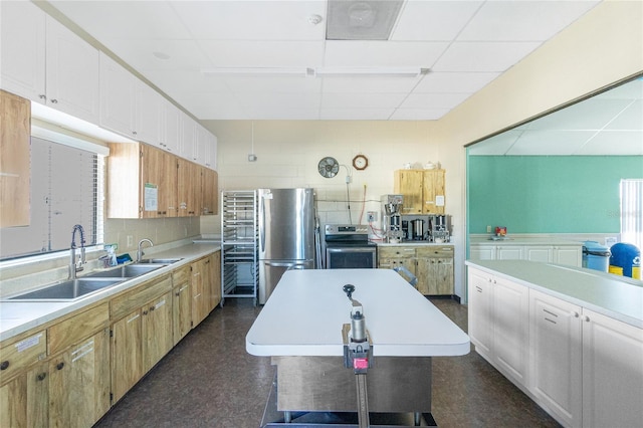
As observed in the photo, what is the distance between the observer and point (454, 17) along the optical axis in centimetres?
208

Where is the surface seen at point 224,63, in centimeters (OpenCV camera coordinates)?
(-97, -150, 275)

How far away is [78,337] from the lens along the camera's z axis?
5.37ft

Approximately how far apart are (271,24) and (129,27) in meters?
1.14

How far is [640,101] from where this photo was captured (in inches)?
136

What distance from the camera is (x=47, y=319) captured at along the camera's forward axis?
1.43 m

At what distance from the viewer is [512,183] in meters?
4.79

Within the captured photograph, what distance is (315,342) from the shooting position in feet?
3.52

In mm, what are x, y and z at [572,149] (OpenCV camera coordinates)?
(4221, -1091, 4633)

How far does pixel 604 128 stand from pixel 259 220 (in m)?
5.34

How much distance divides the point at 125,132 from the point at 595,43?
12.5 feet

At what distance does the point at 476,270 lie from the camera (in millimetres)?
2604

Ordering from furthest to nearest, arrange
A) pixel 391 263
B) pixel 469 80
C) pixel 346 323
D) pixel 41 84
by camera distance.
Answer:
pixel 391 263 > pixel 469 80 > pixel 41 84 > pixel 346 323

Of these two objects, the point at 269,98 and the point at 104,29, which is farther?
the point at 269,98

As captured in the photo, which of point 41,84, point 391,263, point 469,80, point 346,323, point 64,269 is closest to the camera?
point 346,323

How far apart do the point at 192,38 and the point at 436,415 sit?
3501 mm

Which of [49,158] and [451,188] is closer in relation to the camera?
[49,158]

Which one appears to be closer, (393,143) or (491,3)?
(491,3)

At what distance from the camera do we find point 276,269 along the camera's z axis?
419 centimetres

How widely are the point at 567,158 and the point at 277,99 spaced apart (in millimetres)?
5013

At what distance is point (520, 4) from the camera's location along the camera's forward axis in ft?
6.44

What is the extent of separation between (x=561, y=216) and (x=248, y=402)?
18.4ft

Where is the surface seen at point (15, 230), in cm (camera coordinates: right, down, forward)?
(-215, 12, 193)
